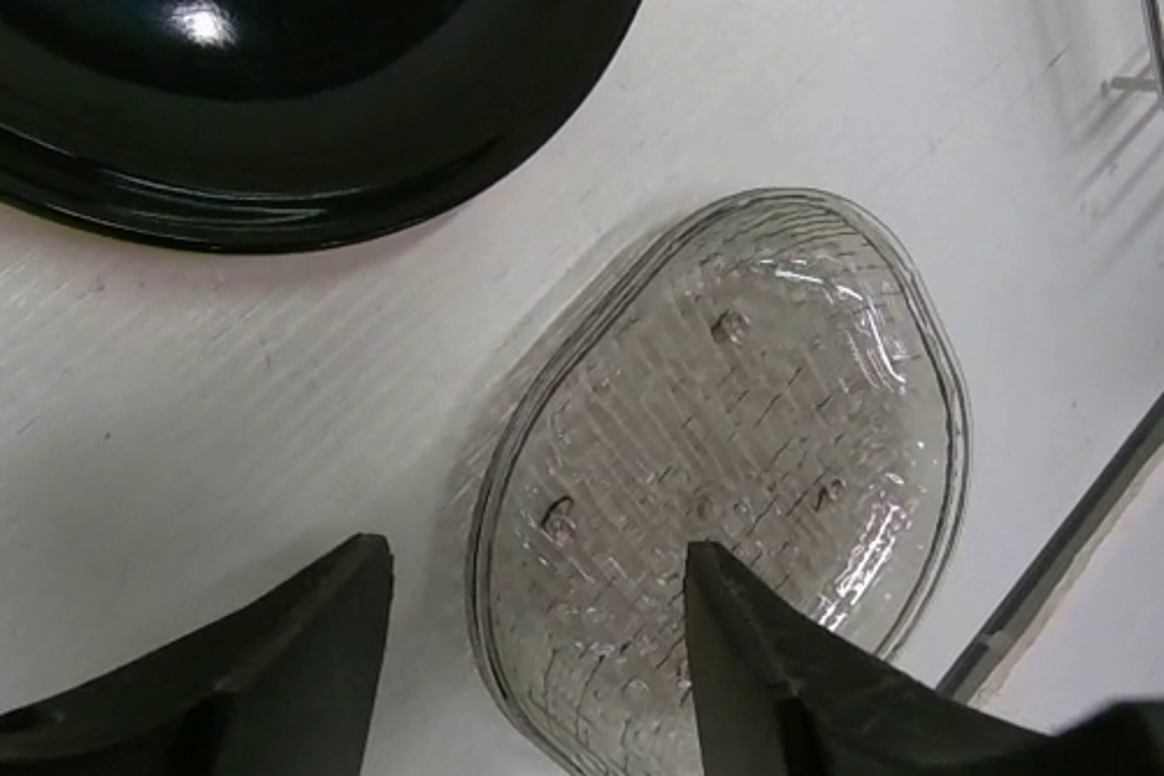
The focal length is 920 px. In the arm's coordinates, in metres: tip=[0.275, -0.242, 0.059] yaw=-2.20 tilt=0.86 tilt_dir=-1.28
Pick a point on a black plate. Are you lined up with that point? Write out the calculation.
Black plate: at (207, 70)
Going straight down, the gripper lands at: (411, 495)
Offset right in the image ≈ -0.039 m
Offset up in the image ≈ 0.076 m
Image right, in the arm's axes = (cos(yaw), sin(yaw)) = (cos(-2.20), sin(-2.20)) = (-0.589, -0.808)
Image up, in the arm's axes = (-sin(yaw), cos(yaw)) = (0.808, -0.589)
Move = offset right * image right + offset up * image up = -0.039 * (-0.589, -0.808) + 0.076 * (0.808, -0.589) = (0.084, -0.013) m
Target = tip + move = (0.275, -0.242) + (0.084, -0.013) = (0.359, -0.255) m
Distance to move = sqrt(0.084^2 + (-0.013)^2) = 0.085 m
Lined up (within 0.02 m)? 0.085 >= 0.02, so no
